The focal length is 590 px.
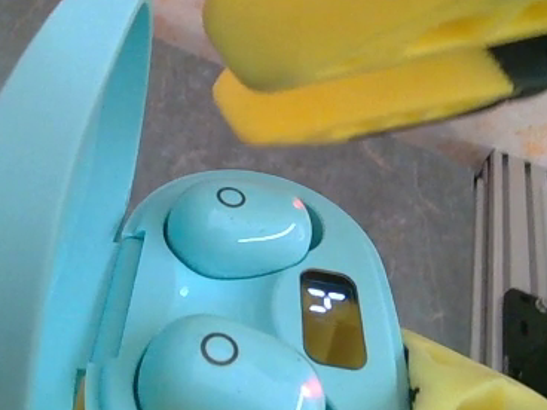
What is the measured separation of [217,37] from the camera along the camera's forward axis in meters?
0.080

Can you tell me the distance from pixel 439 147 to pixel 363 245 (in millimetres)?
711

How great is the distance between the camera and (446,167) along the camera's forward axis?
0.702 meters

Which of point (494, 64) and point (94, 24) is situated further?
point (494, 64)

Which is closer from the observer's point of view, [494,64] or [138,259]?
[138,259]

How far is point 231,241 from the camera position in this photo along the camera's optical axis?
0.082 meters

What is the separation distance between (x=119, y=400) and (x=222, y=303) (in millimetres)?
19

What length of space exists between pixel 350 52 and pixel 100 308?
0.150ft

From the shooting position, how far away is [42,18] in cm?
66.9

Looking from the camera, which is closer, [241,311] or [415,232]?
[241,311]

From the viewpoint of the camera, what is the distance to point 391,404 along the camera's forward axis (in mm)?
73

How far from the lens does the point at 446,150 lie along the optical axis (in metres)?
0.768

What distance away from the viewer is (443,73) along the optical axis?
0.416ft

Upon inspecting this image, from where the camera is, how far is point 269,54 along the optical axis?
0.076 m

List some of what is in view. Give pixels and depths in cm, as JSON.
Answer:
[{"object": "lid", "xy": [21, 245], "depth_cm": 4.1}, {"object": "small display", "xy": [333, 320], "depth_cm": 8.0}, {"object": "teal charging case", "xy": [268, 302], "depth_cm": 8.0}]

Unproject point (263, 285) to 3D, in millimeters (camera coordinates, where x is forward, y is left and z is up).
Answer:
(83, 1, -11)

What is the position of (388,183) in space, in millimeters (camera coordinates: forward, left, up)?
(656, -126, 25)
